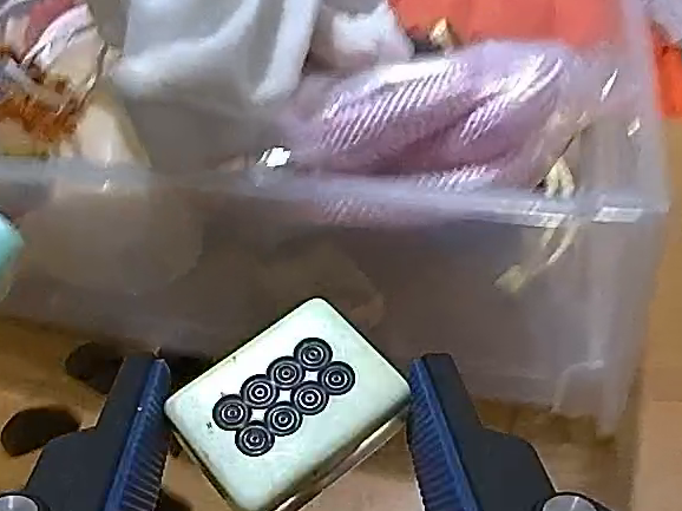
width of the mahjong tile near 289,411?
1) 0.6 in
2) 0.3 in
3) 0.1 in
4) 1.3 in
4
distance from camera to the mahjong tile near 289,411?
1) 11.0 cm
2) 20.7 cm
1
